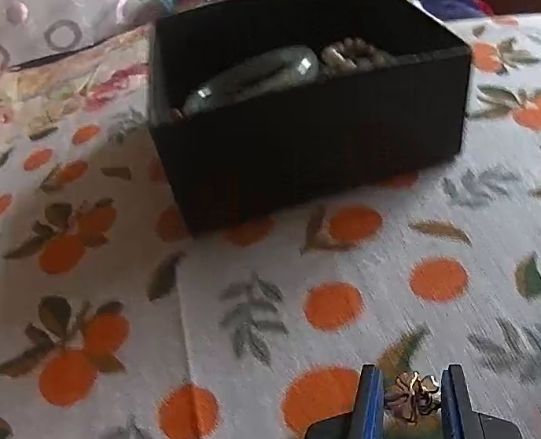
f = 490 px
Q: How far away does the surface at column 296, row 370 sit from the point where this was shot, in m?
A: ~0.150 metres
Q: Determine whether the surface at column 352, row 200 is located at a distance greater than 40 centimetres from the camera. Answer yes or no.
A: no
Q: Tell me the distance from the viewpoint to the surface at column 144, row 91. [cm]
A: ~31.4 centimetres
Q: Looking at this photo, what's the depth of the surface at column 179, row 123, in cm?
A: ~16.5 centimetres
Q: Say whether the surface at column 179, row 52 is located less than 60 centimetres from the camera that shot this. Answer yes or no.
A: yes
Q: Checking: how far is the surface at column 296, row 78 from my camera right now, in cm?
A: ~21.5 centimetres
